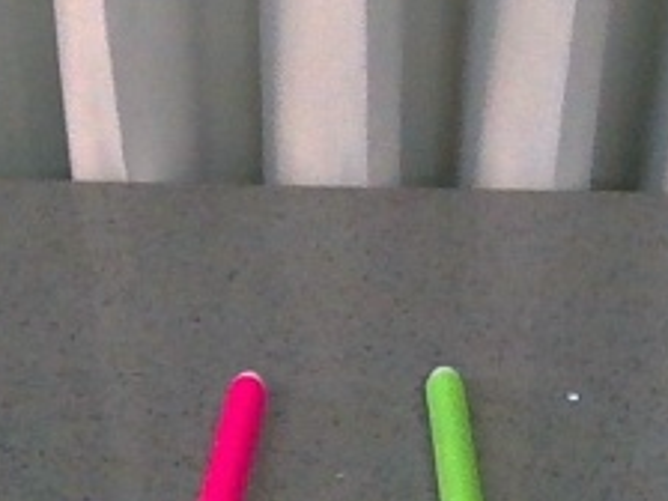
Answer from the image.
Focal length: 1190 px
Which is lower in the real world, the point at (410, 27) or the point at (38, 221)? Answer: It's the point at (38, 221).
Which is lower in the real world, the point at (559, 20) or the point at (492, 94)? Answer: The point at (492, 94) is lower.
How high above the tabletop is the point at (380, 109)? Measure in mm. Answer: It's 46 millimetres up.
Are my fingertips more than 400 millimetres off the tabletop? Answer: no
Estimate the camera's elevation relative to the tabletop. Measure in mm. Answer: It's 335 millimetres up.
